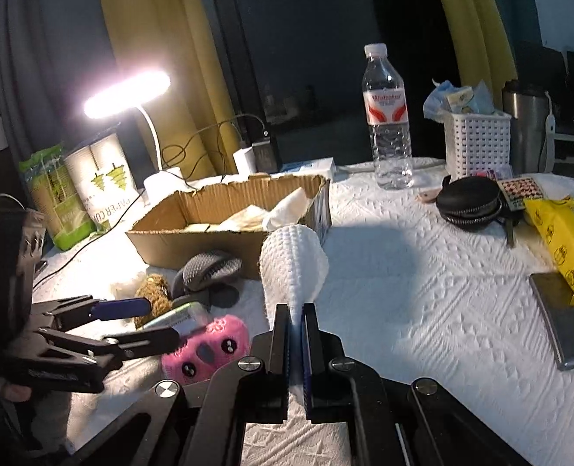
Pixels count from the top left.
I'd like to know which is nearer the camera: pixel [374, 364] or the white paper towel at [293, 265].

The nearer one is the white paper towel at [293, 265].

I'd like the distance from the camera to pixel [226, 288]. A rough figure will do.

27 centimetres from the camera.

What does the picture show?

A robot gripper holds a white textured cloth-like item over a cluttered table with a cardboard box, a water bottle, a lit lamp and a pink plush toy.

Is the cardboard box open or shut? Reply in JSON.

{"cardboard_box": "open"}

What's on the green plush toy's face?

The plush toy is pink, with dark eyes.

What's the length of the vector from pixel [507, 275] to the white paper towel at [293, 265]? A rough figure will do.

Straight line: 21 centimetres.

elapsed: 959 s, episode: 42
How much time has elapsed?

959 s

